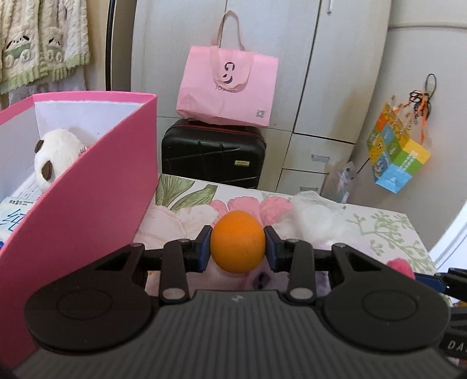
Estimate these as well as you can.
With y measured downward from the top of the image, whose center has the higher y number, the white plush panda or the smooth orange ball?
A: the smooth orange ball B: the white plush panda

A

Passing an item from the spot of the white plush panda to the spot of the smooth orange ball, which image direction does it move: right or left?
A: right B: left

A

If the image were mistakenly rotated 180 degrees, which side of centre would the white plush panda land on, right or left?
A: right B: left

A

